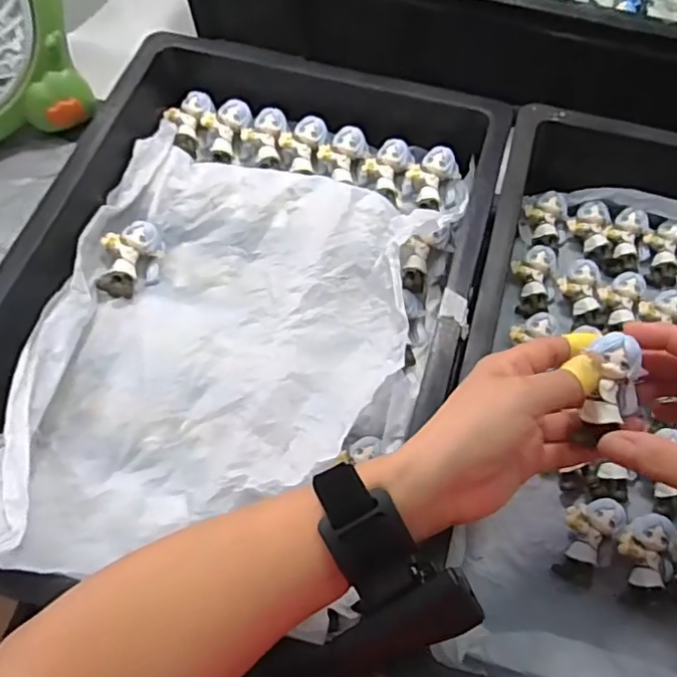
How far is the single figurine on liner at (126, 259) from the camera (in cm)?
46.8
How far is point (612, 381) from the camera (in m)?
0.32
